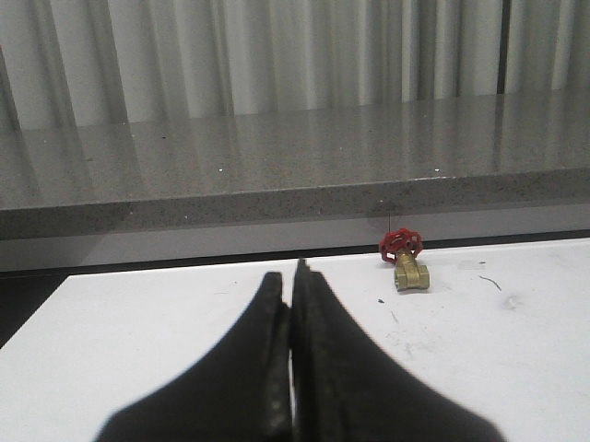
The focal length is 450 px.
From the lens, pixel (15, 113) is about 46in away.
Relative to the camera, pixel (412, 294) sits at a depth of 19in.
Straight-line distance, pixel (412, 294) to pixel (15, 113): 44in.
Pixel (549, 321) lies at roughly 17in from the camera.
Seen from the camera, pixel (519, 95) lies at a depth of 43in.
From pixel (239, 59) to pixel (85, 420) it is 36in.
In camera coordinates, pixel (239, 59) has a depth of 44in.
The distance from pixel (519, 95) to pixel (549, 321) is 33in.
